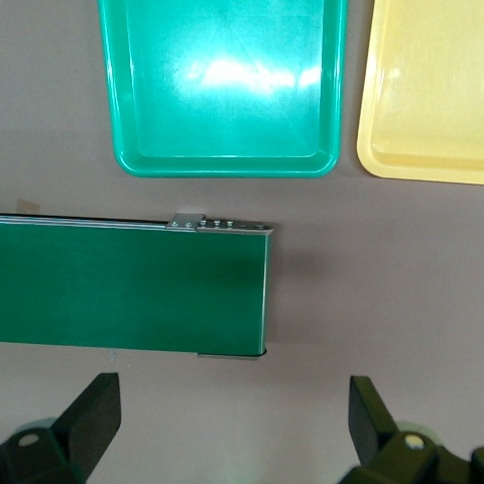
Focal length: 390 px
The sideways correction needed to align the end effector with the green tray near (226, 86) is 2.8 centimeters left.
The lateral and vertical move bringing the gripper in line with the yellow tray near (473, 100) is 24.7 centimeters right and 18.7 centimeters up.
The distance between the lens and the yellow tray near (473, 100) is 43.1 centimeters.
In the tool frame, the up-or-down offset from the tool line to the green tray near (226, 86) is 20.3 centimeters up.
Counting only the direction the gripper points, the green tray near (226, 86) is ahead of the jaw tips by 29.6 centimeters.
